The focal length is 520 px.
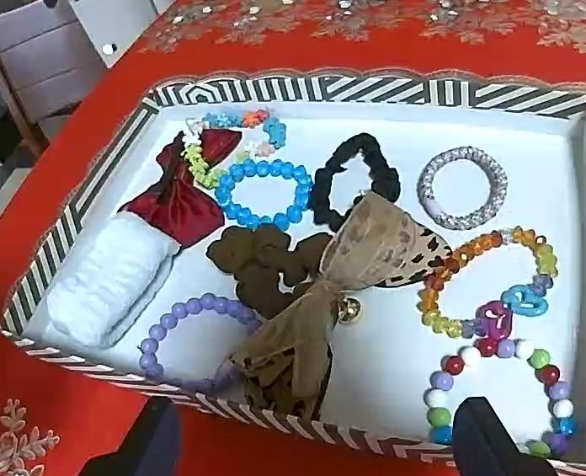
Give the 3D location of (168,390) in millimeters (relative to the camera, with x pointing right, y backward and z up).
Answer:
(-57, -227, -69)

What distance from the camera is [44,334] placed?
1.005 feet

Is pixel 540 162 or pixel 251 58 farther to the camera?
pixel 251 58

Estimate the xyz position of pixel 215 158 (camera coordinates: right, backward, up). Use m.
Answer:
(-0.054, -0.358, 0.055)

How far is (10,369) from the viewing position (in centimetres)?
30.2

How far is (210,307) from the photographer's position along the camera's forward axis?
285 millimetres

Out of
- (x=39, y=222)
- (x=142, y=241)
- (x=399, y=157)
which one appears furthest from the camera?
(x=39, y=222)

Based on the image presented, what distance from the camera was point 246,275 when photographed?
274 mm

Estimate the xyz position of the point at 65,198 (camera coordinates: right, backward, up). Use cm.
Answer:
(-18.7, -39.9, 3.5)

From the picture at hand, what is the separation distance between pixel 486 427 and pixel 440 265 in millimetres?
169

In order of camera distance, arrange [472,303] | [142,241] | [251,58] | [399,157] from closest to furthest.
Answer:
[472,303]
[142,241]
[399,157]
[251,58]

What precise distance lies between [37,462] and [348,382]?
0.607 ft

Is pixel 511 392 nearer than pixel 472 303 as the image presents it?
Yes

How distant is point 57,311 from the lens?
0.272 metres

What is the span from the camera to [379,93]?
1.095 feet

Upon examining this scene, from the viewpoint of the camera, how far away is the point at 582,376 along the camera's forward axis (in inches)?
8.09

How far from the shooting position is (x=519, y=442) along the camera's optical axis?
0.200 metres

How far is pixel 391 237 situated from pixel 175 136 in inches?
8.71

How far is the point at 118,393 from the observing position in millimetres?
270

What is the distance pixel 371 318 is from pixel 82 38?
0.867 metres

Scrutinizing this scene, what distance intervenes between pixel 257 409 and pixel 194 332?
0.277 ft

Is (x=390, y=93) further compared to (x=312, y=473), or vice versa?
(x=390, y=93)

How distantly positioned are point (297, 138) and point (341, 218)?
91 mm
